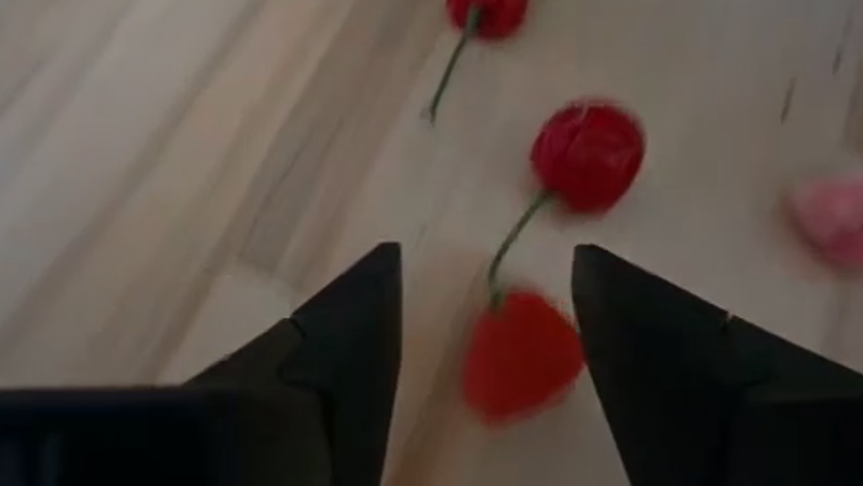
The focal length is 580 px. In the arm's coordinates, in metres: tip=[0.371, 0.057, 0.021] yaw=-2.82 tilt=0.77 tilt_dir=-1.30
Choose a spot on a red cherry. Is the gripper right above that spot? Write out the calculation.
Red cherry: pixel (520, 356)
Where the gripper would land: (474, 305)
Error right in the picture ≈ 0.007 m
Error up in the picture ≈ -0.013 m
Picture right, in the arm's axes = (cos(yaw), sin(yaw)) = (cos(-2.82), sin(-2.82)) = (-0.949, -0.316)
Picture up, in the arm's axes = (-sin(yaw), cos(yaw)) = (0.316, -0.949)
Move = error right * picture right + error up * picture up = 0.007 * (-0.949, -0.316) + (-0.013) * (0.316, -0.949) = (-0.011, 0.010) m
Goal = tip + move = (0.371, 0.057) + (-0.011, 0.010) = (0.360, 0.067) m
Distance to move = sqrt((-0.011)^2 + 0.010^2) = 0.015 m
Lined up (within 0.02 m)? 0.015 < 0.02, so yes
